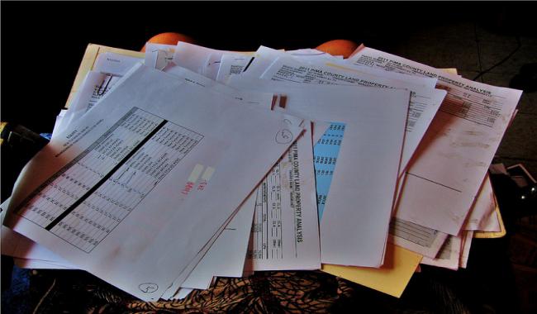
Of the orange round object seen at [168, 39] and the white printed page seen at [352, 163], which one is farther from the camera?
the orange round object
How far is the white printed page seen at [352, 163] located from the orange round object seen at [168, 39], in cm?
approx. 41.3 cm
